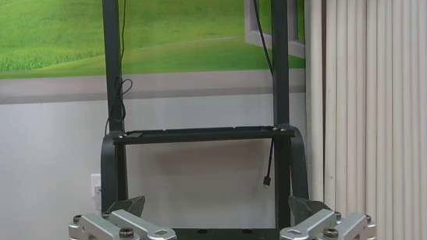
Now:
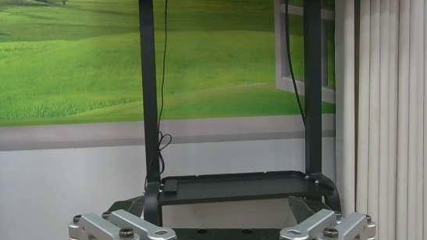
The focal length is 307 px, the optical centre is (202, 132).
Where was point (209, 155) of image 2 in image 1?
[177, 111]
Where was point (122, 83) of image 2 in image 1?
[88, 36]
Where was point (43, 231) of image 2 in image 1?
[8, 189]
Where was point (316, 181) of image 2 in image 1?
[281, 130]
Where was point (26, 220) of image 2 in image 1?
out of view
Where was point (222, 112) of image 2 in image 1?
[190, 66]
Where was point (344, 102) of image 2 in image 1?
[311, 52]
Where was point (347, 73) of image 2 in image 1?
[314, 21]
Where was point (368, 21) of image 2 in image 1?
out of view
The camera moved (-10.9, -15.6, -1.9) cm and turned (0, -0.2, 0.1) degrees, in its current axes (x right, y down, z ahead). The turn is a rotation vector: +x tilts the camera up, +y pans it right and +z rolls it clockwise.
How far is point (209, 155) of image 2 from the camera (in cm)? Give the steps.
In image 1: (177, 111)
Lens distortion: small
With the camera's turn undone = (177, 111) rotated by (0, 0.2, -0.1) degrees = (178, 111)
Parallax in y = 111 - 155 = -44 px
Pixels from centre = 111 - 132 = -21 px
Depth = (focal length × move down - pixels from centre × move ahead) / parallax = (307 × (-15.6) - (-21) × (-1.9)) / (-44) = (-4789.2 - 39.9) / (-44) = -4829.1 / (-44) = 109.8 cm
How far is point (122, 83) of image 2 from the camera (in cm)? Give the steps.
In image 1: (88, 36)
Lens distortion: small
With the camera's turn undone = (88, 36) rotated by (0, 0.2, -0.1) degrees = (89, 36)
Parallax in y = 36 - 83 = -47 px
Pixels from centre = 36 - 132 = -96 px
Depth = (focal length × move down - pixels from centre × move ahead) / parallax = (307 × (-15.6) - (-96) × (-1.9)) / (-47) = (-4789.2 - 182.4) / (-47) = -4971.6 / (-47) = 105.8 cm
